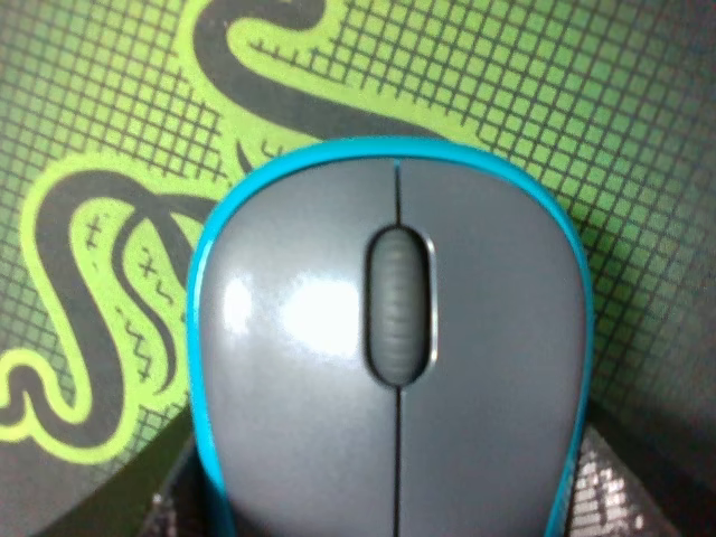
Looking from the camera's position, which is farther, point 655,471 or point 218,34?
point 218,34

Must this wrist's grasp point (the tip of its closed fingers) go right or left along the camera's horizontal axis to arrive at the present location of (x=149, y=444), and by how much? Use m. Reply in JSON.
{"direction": "left", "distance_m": 0.037}

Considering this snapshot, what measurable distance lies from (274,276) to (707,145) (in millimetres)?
88

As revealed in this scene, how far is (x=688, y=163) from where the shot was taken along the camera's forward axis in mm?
131

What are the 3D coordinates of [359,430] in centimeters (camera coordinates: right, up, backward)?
(0.1, -2.3, -9.7)

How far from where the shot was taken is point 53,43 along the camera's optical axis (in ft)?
0.47

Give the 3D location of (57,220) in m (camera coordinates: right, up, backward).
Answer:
(-0.065, 0.011, -0.148)

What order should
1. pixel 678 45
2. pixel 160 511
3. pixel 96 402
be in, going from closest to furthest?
pixel 160 511
pixel 678 45
pixel 96 402

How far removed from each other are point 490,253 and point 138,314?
8.4cm

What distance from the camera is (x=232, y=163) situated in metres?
0.14

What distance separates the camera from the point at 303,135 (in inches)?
5.44

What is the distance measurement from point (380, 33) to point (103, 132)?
0.203ft

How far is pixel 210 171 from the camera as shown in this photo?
14.2 cm

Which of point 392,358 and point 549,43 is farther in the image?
point 549,43

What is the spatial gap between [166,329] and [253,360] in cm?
5.6

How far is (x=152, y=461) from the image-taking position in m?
0.10

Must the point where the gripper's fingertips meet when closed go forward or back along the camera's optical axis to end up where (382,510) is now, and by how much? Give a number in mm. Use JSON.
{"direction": "back", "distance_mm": 22}

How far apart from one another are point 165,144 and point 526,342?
0.285 feet

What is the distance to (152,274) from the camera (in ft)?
0.48

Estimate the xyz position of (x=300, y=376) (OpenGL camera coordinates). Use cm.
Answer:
(-0.8, -1.5, -9.7)

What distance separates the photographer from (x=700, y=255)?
13.2 cm

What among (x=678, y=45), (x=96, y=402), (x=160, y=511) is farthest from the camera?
(x=96, y=402)

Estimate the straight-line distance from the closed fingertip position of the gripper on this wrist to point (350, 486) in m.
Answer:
0.02

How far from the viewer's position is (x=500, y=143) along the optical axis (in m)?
0.13

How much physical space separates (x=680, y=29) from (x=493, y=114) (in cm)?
3.7

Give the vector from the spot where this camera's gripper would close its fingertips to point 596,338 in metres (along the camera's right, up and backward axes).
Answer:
(0.044, 0.018, -0.016)

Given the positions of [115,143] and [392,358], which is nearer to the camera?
[392,358]
